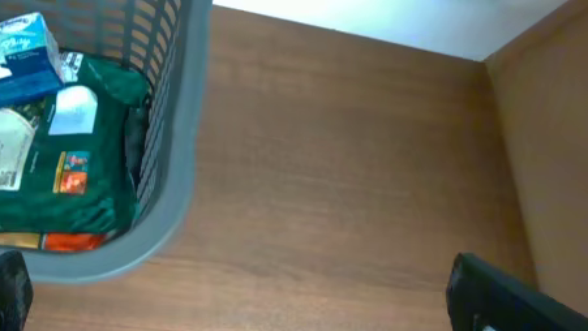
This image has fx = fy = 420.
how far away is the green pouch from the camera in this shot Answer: around 39.9cm
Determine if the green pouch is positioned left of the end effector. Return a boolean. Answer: true
